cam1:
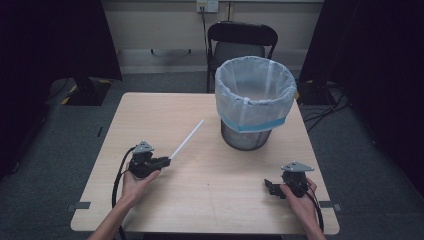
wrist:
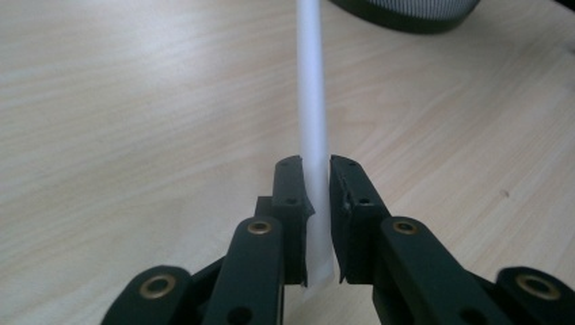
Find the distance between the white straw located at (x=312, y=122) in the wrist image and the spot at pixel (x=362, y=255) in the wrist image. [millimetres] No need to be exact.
They're about 55 millimetres apart.
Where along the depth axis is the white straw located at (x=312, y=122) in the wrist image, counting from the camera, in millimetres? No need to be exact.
Its depth is about 115 millimetres.
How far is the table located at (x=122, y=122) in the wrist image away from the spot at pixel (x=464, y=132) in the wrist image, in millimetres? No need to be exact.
Around 232 millimetres, point to point.
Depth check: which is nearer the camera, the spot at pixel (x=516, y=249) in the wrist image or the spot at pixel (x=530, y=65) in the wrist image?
That would be the spot at pixel (x=516, y=249) in the wrist image.
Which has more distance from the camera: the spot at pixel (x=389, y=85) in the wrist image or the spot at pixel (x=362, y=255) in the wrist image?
That's the spot at pixel (x=389, y=85) in the wrist image.
